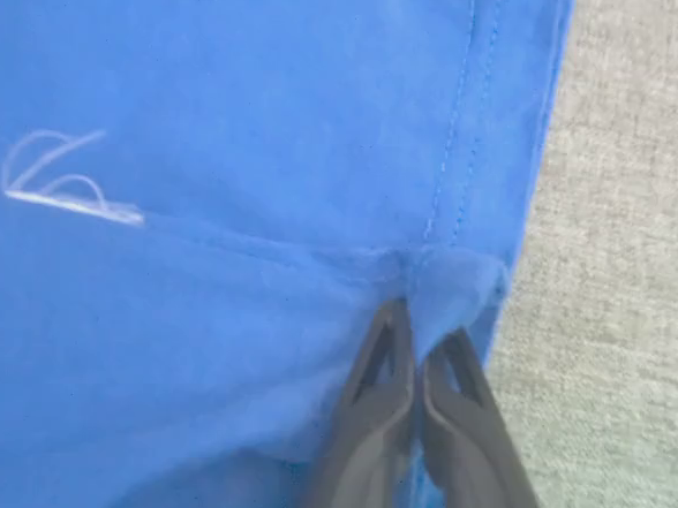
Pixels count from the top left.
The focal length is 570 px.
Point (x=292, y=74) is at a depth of 11.5 centimetres.
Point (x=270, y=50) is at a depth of 11.6 centimetres.
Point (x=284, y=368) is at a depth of 9.9 centimetres.
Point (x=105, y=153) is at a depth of 11.1 centimetres.
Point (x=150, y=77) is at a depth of 11.5 centimetres.
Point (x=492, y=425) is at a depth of 7.3 centimetres.
